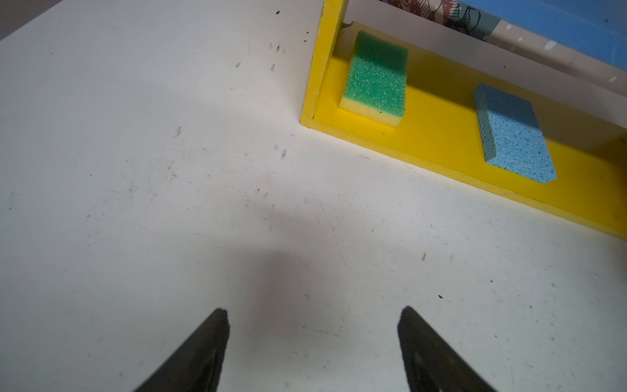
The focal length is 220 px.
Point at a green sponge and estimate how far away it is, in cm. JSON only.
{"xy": [373, 97], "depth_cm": 23.1}
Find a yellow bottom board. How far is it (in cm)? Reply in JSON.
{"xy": [434, 140], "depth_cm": 25.0}
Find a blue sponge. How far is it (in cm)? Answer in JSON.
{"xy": [514, 144], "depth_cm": 25.2}
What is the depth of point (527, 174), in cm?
24.4
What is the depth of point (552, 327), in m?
0.20
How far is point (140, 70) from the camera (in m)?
0.23
